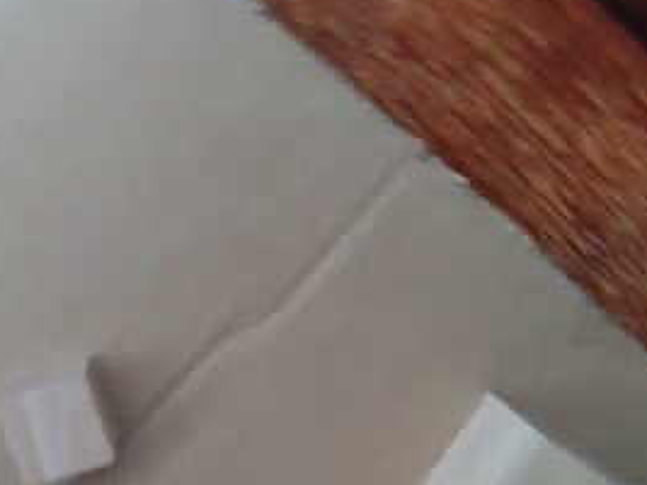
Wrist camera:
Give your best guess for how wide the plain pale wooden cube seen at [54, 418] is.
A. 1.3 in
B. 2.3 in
A.
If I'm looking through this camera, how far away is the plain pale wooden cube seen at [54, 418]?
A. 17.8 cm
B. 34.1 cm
B.
